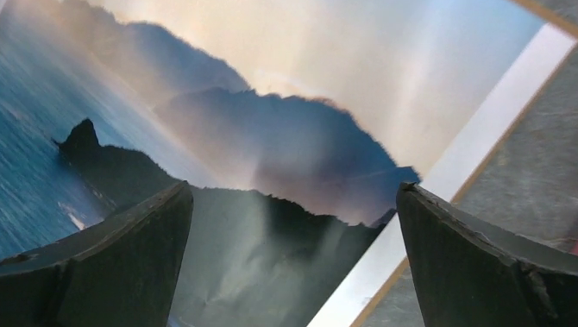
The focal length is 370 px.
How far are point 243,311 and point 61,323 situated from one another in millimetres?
147

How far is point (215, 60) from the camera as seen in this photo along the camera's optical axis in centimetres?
20.5

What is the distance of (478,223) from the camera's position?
3.85 inches

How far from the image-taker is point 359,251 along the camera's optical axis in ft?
0.624

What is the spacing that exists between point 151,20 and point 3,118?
0.123 meters

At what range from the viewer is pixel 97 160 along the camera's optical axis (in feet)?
0.744

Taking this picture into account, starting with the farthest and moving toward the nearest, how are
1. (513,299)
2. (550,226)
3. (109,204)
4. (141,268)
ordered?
1. (109,204)
2. (550,226)
3. (141,268)
4. (513,299)

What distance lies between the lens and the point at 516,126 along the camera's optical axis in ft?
0.558

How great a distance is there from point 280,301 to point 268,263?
21mm

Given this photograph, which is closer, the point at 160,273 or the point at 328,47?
the point at 160,273

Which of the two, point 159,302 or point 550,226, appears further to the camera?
point 550,226

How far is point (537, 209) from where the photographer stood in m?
0.170

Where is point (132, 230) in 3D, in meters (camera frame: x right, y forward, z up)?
(-0.040, 0.097, -0.017)

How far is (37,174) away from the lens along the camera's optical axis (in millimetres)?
238

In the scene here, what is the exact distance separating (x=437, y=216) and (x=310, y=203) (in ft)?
0.308

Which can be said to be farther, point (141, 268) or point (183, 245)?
point (183, 245)

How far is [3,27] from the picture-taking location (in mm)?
241

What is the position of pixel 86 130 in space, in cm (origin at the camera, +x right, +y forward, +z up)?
(-12.3, 22.8, 2.0)

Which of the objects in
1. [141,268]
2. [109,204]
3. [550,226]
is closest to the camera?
[141,268]

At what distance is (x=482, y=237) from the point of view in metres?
0.088

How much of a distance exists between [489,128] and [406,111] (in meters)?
0.039

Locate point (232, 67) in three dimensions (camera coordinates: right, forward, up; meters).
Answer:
(-0.031, 0.203, 0.053)

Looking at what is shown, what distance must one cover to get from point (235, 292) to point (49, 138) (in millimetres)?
151
